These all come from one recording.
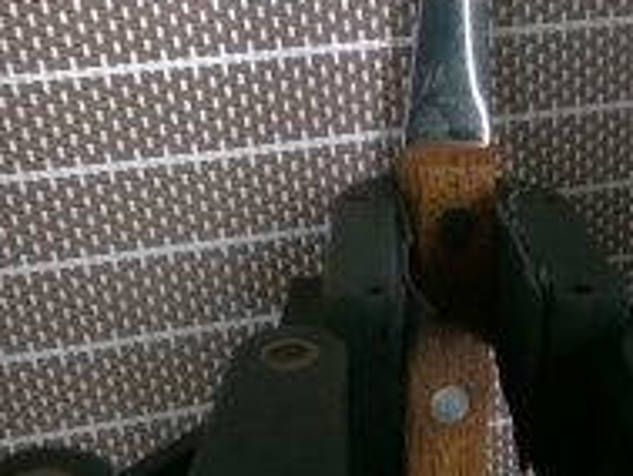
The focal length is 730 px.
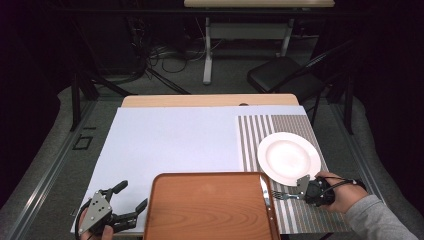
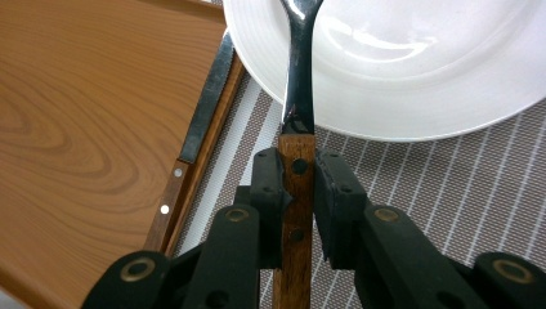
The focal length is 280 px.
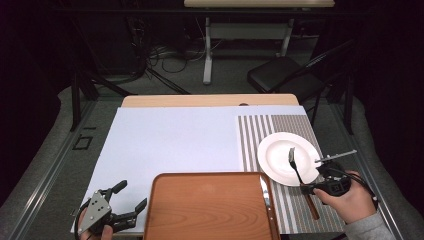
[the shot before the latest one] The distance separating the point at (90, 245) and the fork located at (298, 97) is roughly 8.5 inches.
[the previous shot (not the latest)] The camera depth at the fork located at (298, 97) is 3.7 inches.
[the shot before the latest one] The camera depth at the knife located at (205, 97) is 8.0 inches.
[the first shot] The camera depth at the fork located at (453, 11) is 3.3 inches.
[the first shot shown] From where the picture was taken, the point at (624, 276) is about 4.6 inches away.
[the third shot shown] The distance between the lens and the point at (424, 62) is 6.8 inches.
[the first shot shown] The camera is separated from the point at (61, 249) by 4.0 inches.
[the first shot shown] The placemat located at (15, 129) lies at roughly 3.8 inches from the camera.
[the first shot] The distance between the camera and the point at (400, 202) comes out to 3.3 inches.
